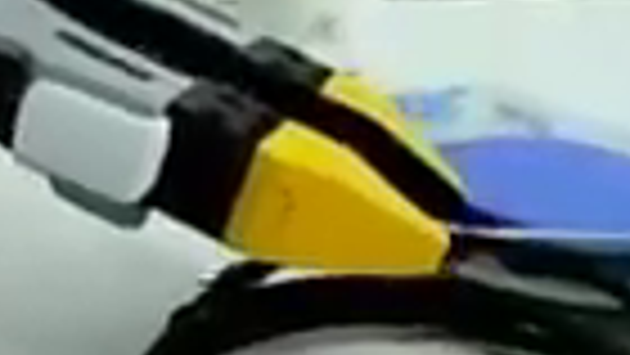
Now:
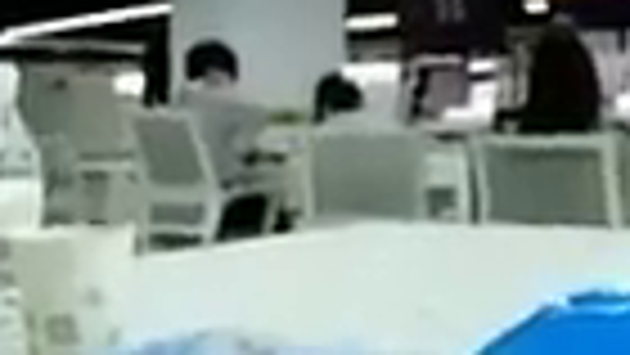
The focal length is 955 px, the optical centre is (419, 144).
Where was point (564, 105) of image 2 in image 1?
out of view
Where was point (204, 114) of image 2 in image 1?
out of view
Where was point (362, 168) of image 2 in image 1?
out of view
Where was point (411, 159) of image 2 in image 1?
out of view
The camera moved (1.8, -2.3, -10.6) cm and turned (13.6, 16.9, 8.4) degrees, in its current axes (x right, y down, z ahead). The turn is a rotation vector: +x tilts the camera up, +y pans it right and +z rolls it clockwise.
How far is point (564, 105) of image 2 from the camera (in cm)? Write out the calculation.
Match in image 1: out of view, so can't triangulate
Depth ≈ 297.4 cm
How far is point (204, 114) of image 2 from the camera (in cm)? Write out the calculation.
Match in image 1: out of view, so can't triangulate
Depth ≈ 392.8 cm
